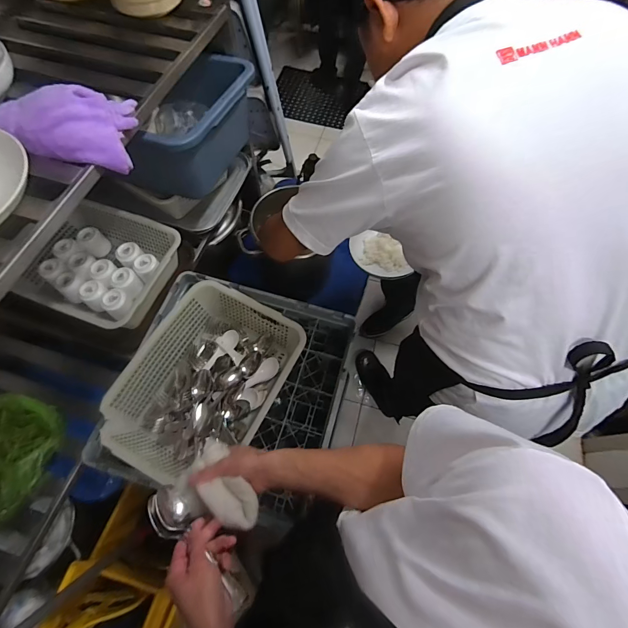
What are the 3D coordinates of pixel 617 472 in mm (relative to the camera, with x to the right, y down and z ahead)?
(1075, 561, 1231)

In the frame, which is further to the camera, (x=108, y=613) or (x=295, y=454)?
(x=108, y=613)

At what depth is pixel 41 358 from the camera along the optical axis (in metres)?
1.003

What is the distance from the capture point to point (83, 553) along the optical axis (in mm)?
928

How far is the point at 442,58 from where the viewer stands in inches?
15.22

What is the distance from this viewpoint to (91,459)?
0.762m

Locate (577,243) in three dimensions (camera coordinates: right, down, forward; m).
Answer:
(0.299, -0.081, 0.391)

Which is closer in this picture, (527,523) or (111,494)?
(527,523)

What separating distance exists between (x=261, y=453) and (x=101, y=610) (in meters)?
0.715

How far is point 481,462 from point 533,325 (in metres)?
0.259

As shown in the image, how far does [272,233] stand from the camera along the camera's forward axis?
2.257ft

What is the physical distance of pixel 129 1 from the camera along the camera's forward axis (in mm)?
745

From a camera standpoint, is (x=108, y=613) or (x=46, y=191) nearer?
(x=46, y=191)

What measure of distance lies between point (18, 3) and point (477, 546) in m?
1.311

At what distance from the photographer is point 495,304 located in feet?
1.408

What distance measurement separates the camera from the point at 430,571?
22.1 centimetres

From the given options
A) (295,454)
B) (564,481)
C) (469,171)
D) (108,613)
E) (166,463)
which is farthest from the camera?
(108,613)

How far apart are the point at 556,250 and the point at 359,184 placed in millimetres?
245

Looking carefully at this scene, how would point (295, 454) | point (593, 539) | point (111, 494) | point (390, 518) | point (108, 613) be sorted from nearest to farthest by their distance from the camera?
point (593, 539) → point (390, 518) → point (295, 454) → point (108, 613) → point (111, 494)

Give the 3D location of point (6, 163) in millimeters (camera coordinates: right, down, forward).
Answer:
(-499, -246, 572)

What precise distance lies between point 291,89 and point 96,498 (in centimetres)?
257.9

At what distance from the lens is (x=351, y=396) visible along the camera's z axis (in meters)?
1.499

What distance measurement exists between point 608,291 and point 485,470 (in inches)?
13.25
